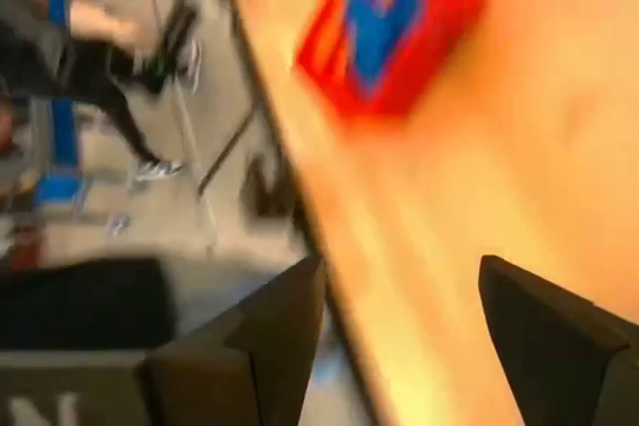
Operator: Tell me whether the jaws would still fall short of the red tray at pixel column 383, row 40 once pushed 50 centimetres along their axis. True or false?
Robot: False
Operator: Give the up/down error between the gripper's forward axis and the red tray at pixel column 383, row 40, measured in the wrist camera view. (Unit: centimeters) No need to be exact.
Robot: 7 centimetres up
